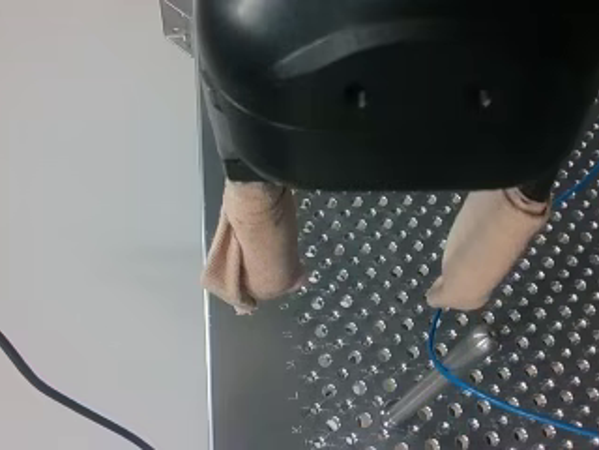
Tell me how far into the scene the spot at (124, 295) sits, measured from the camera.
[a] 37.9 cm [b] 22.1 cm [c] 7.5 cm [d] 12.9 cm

[a]

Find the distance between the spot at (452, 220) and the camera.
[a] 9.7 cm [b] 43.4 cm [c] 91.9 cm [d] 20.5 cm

[b]

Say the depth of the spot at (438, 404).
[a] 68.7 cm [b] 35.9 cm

[b]

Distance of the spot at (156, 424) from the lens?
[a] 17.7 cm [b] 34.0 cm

[b]

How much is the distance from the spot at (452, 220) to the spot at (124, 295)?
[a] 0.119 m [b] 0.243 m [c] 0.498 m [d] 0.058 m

[b]

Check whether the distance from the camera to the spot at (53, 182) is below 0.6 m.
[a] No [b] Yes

[b]

